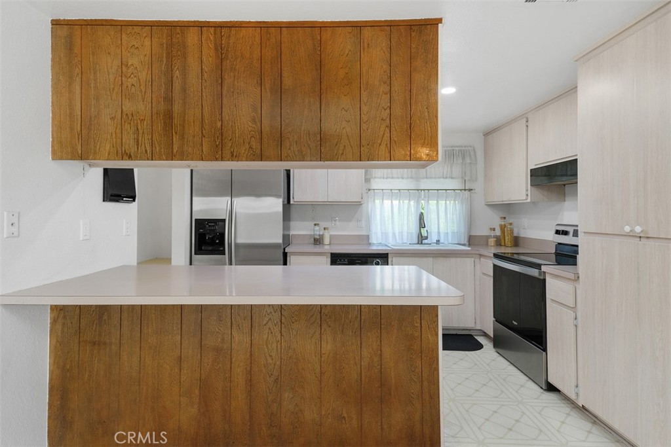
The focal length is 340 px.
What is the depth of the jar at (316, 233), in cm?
403.1
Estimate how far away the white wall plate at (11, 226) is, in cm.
150.0
